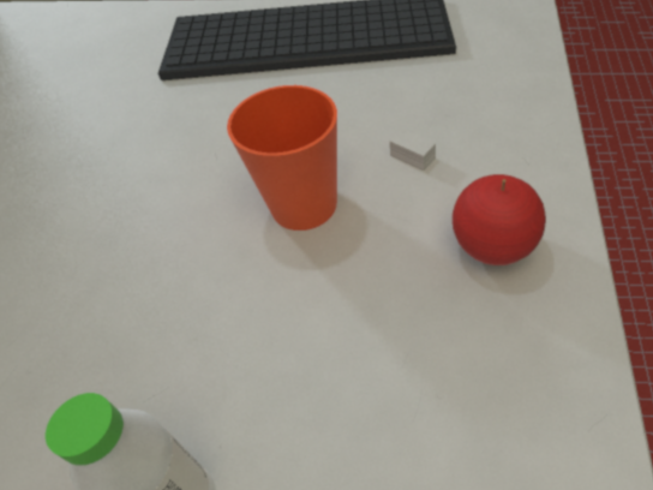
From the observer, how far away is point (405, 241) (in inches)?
19.09

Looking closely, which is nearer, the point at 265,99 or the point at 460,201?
the point at 460,201

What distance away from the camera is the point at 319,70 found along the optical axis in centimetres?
66.7

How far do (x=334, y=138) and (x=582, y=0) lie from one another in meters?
2.117

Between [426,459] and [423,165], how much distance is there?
27.6cm

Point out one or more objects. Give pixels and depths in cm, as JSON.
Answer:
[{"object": "keyboard", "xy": [307, 36], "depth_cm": 69.1}, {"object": "block", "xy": [412, 149], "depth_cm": 52.9}, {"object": "bottle", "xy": [129, 462], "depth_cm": 28.5}, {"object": "cup", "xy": [294, 173], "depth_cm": 44.1}]

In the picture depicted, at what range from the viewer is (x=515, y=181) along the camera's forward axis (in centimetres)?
42.1

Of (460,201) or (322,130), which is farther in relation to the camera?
(322,130)

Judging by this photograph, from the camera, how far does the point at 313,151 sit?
430 mm

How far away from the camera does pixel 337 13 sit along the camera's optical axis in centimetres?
71.8

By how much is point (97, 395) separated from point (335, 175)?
27.0 cm

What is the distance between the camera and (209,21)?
2.424 ft

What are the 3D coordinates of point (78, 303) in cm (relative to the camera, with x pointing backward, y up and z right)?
(-49.4, -4.9, -20.8)

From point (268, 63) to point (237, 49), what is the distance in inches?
1.91

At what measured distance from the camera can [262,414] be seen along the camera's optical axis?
40.5 cm

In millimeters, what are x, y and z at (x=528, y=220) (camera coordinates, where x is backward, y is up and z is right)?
(-406, 19, 153)

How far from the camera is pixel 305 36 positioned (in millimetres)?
686
